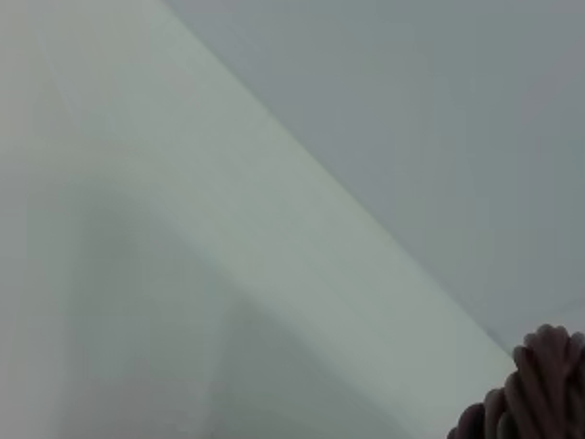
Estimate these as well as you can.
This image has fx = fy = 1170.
Compute the depth of the point at (x=532, y=6) in camera coordinates. Measure in centimeters. No need to be exact. Spell it out. Forty-four centimetres.
What's the length of the vector from the point at (x=288, y=71) to the point at (x=532, y=6)? Measure in centimeters. No need to be exact. Spell it out. Ten centimetres.
Could you estimate how far the point at (x=91, y=20) is from the camera? Measure in centimeters. No need to be exact. Spell it out. Thirty-nine centimetres.
how far the point at (x=261, y=380) from the point at (x=10, y=123)
Measure in centimeters. No need to be exact. Spell it out. Twelve centimetres.
